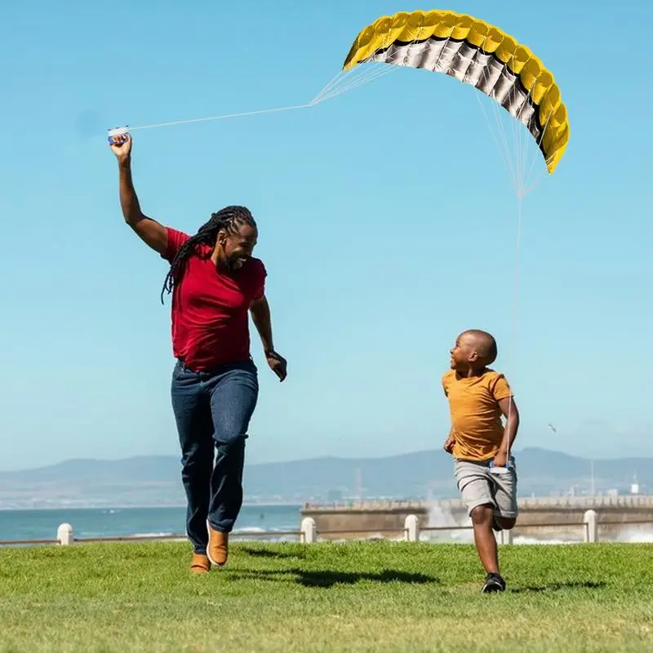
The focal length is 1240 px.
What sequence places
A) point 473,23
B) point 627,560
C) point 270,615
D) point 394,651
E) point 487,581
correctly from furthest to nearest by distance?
point 627,560 > point 473,23 > point 487,581 > point 270,615 > point 394,651

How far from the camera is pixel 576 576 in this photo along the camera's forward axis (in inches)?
439

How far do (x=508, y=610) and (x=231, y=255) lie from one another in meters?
3.57

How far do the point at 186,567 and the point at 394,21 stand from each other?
515 centimetres

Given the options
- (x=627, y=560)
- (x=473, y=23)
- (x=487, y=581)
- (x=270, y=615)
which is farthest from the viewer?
(x=627, y=560)

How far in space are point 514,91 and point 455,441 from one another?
322 cm

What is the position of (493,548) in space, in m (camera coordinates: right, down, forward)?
(1.20, 1.59, 8.91)

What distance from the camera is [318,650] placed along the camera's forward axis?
5625 millimetres

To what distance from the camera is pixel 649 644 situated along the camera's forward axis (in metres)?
5.72

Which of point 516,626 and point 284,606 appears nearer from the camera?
point 516,626

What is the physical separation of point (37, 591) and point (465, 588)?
3.43m

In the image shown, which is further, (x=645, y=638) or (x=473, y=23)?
(x=473, y=23)

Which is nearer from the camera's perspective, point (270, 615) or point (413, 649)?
point (413, 649)

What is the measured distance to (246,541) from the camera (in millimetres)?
15570

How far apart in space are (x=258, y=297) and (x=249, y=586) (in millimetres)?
2227

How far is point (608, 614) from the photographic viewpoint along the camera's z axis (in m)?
6.98

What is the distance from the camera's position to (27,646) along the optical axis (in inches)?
230

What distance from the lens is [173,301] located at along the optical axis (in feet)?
31.6

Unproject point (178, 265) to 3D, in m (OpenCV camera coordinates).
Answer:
(-1.14, -0.47, 9.54)

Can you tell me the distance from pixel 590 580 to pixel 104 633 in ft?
17.7

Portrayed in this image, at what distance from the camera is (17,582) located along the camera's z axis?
10.6 meters

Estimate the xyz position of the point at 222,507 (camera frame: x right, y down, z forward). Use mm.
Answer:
(-802, 1393, 9562)

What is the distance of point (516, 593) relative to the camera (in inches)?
335
